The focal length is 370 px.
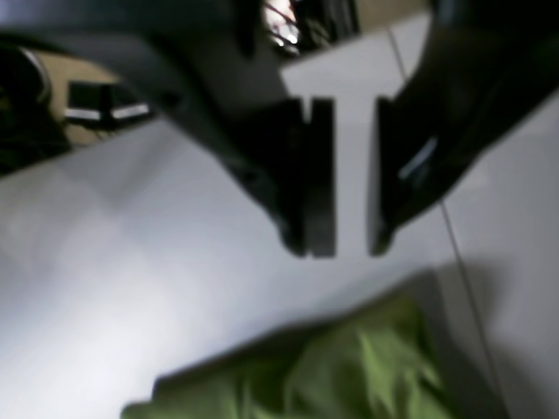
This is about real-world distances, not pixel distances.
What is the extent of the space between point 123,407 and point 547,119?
309 mm

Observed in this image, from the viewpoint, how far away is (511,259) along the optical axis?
0.597 feet

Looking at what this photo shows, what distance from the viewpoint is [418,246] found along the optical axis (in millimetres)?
197

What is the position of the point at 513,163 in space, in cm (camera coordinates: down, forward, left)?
(-2.3, 17.3, -11.8)

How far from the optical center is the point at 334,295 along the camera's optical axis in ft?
0.719

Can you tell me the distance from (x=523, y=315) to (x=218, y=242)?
0.178 meters

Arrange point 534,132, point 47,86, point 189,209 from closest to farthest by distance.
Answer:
point 534,132, point 189,209, point 47,86

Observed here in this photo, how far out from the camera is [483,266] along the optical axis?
18.7cm

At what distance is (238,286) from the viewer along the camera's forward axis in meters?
0.239

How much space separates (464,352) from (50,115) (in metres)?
1.247

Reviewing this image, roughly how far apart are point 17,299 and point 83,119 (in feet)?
3.136

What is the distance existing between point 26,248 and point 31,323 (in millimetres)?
52

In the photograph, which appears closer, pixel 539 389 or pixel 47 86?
pixel 539 389

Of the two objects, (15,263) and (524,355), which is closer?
(524,355)

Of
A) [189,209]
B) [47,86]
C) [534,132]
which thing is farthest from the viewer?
[47,86]

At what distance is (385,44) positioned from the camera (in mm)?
183

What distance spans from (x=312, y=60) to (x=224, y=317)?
0.163m

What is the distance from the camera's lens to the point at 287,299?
22.9 cm

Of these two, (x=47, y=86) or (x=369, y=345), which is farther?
(x=47, y=86)

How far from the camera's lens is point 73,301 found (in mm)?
277

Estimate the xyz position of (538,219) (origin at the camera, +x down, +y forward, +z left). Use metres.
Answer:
(0.006, 0.174, -0.131)

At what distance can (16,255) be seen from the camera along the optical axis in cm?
28.4

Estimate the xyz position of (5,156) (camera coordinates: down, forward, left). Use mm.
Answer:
(-151, 1214, 745)
